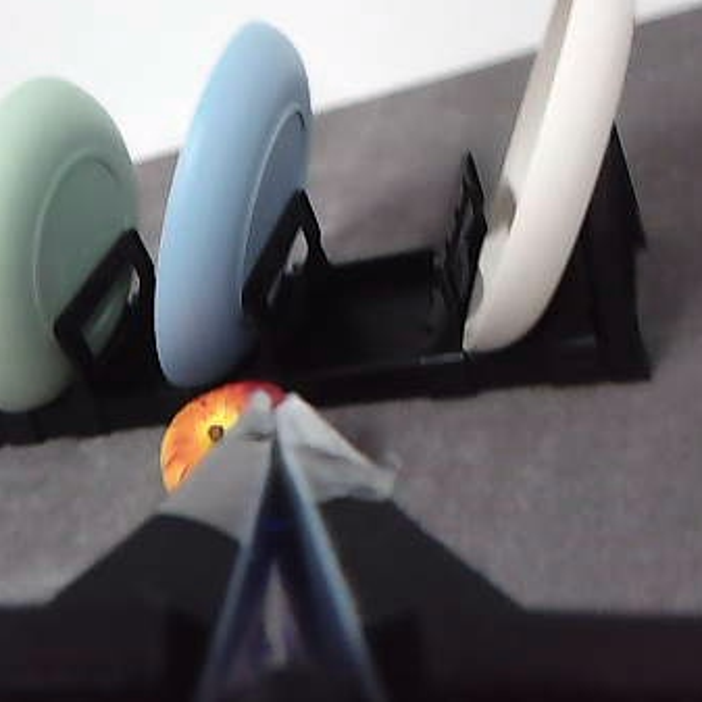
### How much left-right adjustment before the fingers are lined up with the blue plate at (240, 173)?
Left by 1.6 centimetres

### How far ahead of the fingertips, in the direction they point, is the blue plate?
About 28.9 centimetres

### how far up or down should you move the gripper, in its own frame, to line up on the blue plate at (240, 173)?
Down by 5.0 centimetres

